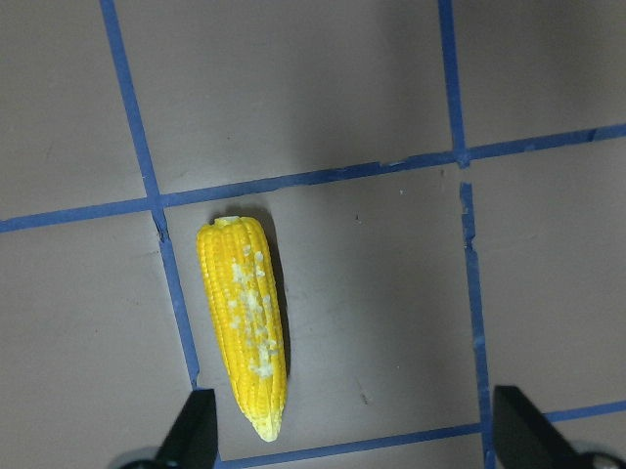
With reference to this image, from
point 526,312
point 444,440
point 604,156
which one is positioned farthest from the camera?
point 444,440

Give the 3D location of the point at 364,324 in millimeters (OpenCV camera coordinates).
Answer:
(41, 74, 377)

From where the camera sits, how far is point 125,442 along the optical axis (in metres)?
0.395

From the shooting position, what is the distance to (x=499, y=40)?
33.1 cm

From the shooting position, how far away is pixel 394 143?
34.5 centimetres

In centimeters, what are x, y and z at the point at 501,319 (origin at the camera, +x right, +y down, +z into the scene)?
(15.5, 7.0, 37.9)

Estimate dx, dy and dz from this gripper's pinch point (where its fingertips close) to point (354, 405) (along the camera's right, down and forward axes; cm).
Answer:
(2.1, 9.0, 23.3)

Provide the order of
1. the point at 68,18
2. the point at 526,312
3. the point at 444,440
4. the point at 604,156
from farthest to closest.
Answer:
the point at 444,440
the point at 526,312
the point at 604,156
the point at 68,18

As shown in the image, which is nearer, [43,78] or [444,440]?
[43,78]

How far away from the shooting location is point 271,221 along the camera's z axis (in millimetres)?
356

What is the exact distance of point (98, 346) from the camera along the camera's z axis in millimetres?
375

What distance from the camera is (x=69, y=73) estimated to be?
1.077ft

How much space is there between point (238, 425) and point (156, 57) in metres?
0.306

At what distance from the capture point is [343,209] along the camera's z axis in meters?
0.355

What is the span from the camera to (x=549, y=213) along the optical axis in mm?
360

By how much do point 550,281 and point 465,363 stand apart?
0.321ft

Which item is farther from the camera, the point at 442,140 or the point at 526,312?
the point at 526,312

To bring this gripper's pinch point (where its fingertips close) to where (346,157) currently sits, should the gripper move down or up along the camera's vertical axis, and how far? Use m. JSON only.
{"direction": "up", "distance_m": 0.118}

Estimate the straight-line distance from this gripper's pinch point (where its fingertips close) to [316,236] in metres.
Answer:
0.208

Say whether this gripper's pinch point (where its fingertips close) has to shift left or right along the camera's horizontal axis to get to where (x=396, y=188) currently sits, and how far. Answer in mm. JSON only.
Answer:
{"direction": "right", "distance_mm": 50}

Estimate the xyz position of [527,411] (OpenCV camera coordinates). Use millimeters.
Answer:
(59, 49, 126)

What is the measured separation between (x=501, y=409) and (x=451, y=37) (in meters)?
0.278

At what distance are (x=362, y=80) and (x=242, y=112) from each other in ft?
0.302

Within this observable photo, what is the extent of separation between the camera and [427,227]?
0.360 m

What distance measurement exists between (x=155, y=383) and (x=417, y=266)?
241mm

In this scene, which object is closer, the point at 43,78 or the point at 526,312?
the point at 43,78
